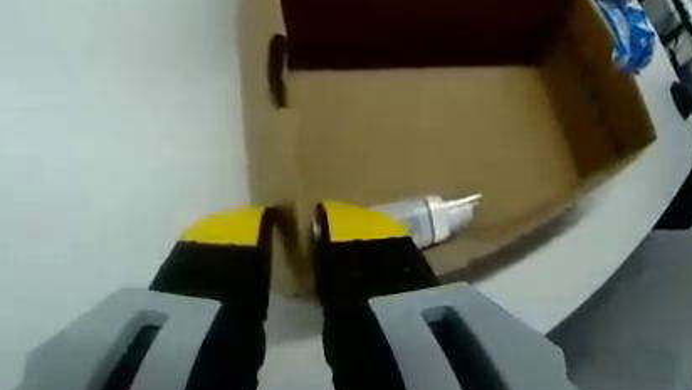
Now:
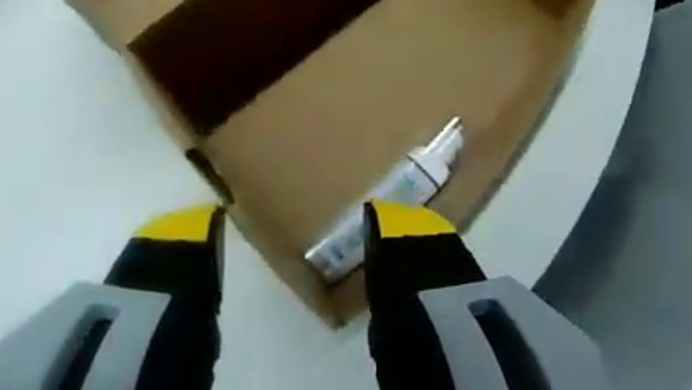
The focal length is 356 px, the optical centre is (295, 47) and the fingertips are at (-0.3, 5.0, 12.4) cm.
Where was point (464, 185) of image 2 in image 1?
[453, 252]
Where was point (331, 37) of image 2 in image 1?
[405, 69]
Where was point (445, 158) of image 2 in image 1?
[452, 222]
